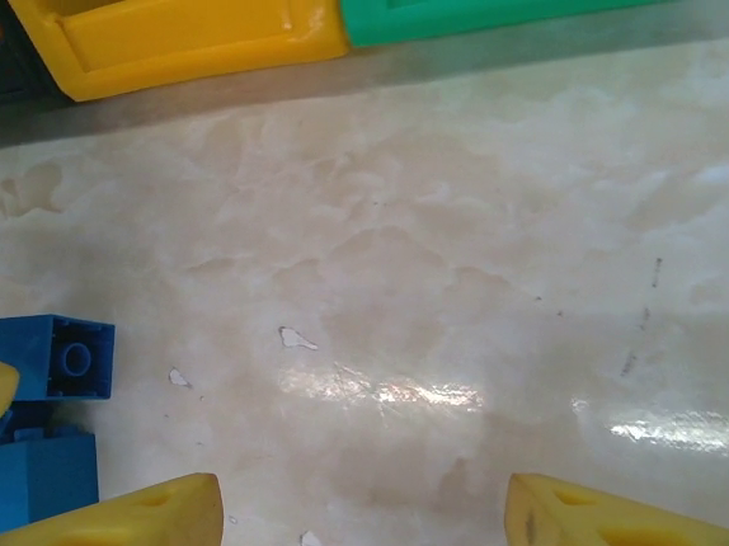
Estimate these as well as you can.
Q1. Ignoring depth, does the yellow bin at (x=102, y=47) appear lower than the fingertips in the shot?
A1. No

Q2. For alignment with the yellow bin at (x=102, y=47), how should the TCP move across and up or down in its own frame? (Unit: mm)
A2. Left by 97 millimetres, up by 80 millimetres

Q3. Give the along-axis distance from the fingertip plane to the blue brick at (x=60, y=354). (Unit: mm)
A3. 93 millimetres

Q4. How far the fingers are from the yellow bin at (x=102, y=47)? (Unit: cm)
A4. 19.0 centimetres

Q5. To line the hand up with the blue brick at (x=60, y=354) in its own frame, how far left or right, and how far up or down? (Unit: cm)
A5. Left by 11.4 centimetres, down by 2.4 centimetres

